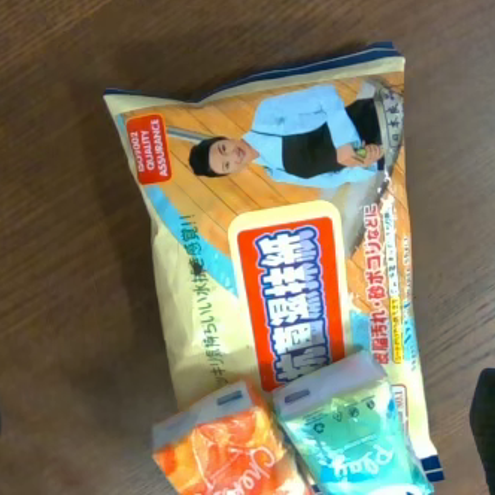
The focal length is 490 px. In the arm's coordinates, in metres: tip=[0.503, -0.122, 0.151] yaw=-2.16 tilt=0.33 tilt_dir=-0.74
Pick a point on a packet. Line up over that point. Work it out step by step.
Packet: pixel (275, 202)
Spot straight below the gripper: (222, 266)
Error right in the picture ~ 0.023 m
Error up in the picture ~ 0.029 m
Picture right, in the arm's axes = (cos(yaw), sin(yaw)) = (cos(-2.16), sin(-2.16)) = (-0.556, -0.831)
Picture up, in the arm's axes = (-sin(yaw), cos(yaw)) = (0.831, -0.556)
Move = error right * picture right + error up * picture up = 0.023 * (-0.556, -0.831) + 0.029 * (0.831, -0.556) = (0.011, -0.035) m
Target = tip + move = (0.503, -0.122) + (0.011, -0.035) = (0.514, -0.157) m
Length of the move = sqrt(0.011**2 + (-0.035)**2) = 0.037 m
Lined up before moving (within 0.02 m)? 0.037 >= 0.02, so no
